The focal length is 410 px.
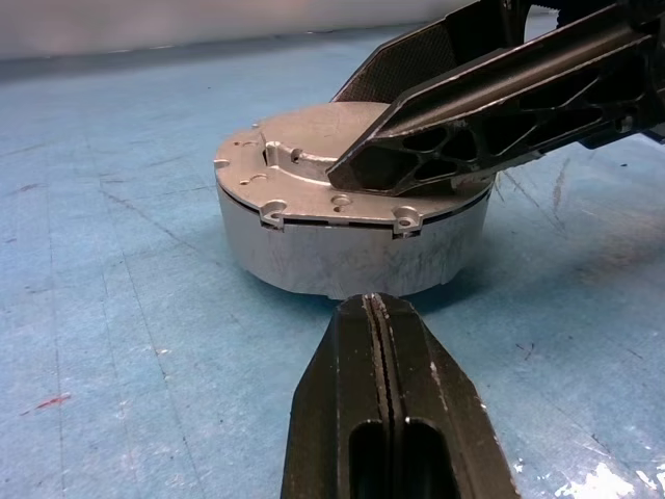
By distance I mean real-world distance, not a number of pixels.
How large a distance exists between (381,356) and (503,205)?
13.6cm

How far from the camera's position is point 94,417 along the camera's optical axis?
102 millimetres

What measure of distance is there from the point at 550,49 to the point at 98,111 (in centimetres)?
33.2

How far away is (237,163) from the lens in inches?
5.04

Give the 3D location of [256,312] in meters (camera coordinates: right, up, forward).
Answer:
(-0.025, -0.018, 0.132)

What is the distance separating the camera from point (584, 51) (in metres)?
0.087

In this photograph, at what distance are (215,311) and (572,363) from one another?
4.21 inches

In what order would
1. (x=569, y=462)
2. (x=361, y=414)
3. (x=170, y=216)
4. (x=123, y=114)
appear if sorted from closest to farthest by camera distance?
(x=361, y=414), (x=569, y=462), (x=170, y=216), (x=123, y=114)

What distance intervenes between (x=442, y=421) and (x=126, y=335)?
10.3 cm

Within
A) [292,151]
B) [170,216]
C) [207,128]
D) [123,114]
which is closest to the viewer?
[292,151]

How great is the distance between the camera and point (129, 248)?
0.533 ft

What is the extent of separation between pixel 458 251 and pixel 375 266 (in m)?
0.025

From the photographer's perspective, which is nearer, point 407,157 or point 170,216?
point 407,157

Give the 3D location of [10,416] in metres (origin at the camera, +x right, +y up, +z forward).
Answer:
(-0.082, -0.041, 0.103)

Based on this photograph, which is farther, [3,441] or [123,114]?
[123,114]

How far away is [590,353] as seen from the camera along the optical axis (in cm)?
11.5

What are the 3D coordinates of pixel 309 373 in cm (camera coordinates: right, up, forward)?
(-0.4, -2.1, 7.3)

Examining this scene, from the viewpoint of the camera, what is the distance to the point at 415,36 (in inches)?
5.60

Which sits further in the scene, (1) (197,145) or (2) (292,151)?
(1) (197,145)

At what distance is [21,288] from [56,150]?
0.481 feet

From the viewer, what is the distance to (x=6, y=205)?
0.638 feet

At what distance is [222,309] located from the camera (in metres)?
0.133

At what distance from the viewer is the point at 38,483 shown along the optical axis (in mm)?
90
